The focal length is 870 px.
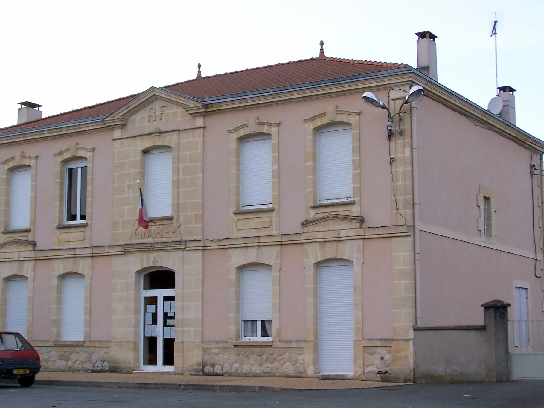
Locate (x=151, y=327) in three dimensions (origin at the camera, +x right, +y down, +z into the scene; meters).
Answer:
(-3.14, 3.23, 22.74)

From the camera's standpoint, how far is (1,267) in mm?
25214

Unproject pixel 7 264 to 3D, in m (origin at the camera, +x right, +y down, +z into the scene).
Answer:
(-7.64, 1.74, 25.09)

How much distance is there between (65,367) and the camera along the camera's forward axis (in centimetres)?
2354

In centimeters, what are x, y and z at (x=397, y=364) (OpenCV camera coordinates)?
(269, 345, 1884)

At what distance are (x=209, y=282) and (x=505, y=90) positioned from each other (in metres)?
11.1

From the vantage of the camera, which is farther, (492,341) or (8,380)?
(8,380)

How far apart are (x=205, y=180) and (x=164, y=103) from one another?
253 centimetres

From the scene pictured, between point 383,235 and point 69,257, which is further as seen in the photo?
point 69,257

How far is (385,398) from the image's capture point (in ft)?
50.4

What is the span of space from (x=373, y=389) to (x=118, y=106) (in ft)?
39.5

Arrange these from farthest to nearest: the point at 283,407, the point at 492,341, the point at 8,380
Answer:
1. the point at 8,380
2. the point at 492,341
3. the point at 283,407

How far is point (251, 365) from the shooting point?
20776mm

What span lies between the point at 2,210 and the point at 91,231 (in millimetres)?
3521

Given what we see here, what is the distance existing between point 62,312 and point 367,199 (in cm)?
962

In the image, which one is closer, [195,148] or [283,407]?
[283,407]

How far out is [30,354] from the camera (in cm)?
1930

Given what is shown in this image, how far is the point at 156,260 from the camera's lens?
74.0 ft

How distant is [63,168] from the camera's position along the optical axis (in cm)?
2471

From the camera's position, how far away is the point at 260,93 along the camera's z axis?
70.2ft

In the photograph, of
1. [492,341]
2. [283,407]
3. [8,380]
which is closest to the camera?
[283,407]

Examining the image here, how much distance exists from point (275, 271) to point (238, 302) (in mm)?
1357

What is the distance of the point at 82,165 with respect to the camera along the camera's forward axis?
966 inches
